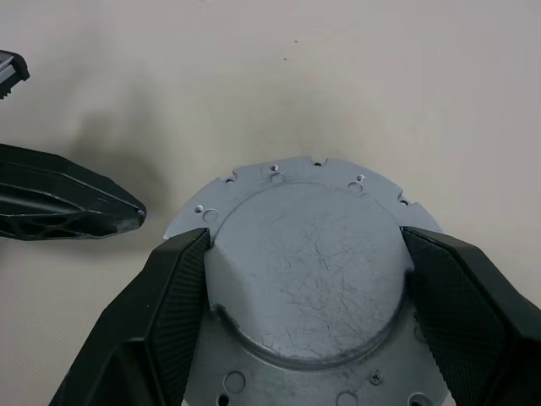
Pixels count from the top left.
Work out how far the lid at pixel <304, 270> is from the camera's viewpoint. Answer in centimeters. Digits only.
8.9
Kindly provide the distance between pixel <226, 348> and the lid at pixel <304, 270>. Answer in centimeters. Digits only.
2.7
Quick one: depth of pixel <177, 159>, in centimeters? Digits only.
16.5
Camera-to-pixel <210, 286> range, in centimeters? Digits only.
8.8
